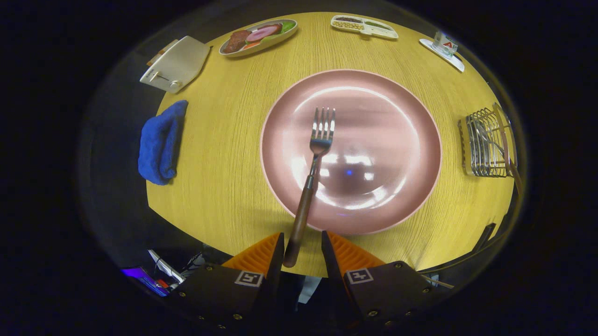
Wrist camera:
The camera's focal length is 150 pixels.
Q: Which of the spot at (237, 172) and the spot at (391, 241) is at the front, depth-wise?
A: Of the spot at (237, 172) and the spot at (391, 241), the one in front from the camera's view is the spot at (391, 241).
Q: Can you see whether the fork at (313, 168) or the spot at (245, 235) is farther from the camera?
A: Seen from the camera, of the fork at (313, 168) and the spot at (245, 235) the further one is the spot at (245, 235).
Q: At what distance from the camera does the spot at (423, 120) appear?
A: Along the camera's viewing axis, the spot at (423, 120) is 119mm out.
Q: What's the camera depth reading for the spot at (303, 194)?
A: The z-distance from the camera to the spot at (303, 194) is 146mm.
Q: How far away from the viewer does the spot at (398, 141) sit?
A: The camera is separated from the spot at (398, 141) by 141mm.
Q: Please tell me the depth of the spot at (323, 267) as seen from the camera.
A: The distance between the camera and the spot at (323, 267) comes out to 154mm.
